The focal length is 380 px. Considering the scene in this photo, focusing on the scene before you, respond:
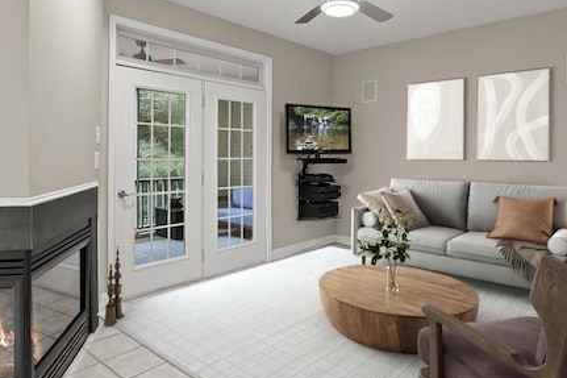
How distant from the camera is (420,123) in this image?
4896 millimetres

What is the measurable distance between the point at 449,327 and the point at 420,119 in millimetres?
3788

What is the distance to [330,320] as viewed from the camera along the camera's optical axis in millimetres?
2904

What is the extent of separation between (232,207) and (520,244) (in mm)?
2894

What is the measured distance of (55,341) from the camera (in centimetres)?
231

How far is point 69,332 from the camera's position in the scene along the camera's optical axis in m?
2.47

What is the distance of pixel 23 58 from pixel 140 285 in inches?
93.7

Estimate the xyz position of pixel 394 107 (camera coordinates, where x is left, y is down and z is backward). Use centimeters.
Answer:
(-149, -112, -513)

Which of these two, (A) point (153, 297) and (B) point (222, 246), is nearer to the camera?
(A) point (153, 297)

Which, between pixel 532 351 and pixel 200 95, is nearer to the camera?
pixel 532 351

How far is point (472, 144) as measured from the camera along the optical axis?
454 centimetres

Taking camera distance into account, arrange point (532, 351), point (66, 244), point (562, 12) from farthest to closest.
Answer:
1. point (562, 12)
2. point (66, 244)
3. point (532, 351)

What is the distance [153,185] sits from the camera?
12.1 feet

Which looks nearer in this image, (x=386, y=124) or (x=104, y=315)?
(x=104, y=315)

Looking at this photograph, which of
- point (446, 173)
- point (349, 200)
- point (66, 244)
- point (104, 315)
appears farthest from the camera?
point (349, 200)

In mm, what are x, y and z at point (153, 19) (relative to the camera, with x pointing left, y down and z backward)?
(1239, -1616, -3467)

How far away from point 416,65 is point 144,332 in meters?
4.32

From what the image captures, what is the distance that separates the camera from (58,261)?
7.45 feet

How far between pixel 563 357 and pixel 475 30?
4.24m

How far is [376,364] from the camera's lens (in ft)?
8.23

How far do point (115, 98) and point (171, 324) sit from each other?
1.96 m

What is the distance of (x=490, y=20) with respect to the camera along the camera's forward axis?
4.18 meters

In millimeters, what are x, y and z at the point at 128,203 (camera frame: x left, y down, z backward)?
(1426, 123, -3467)
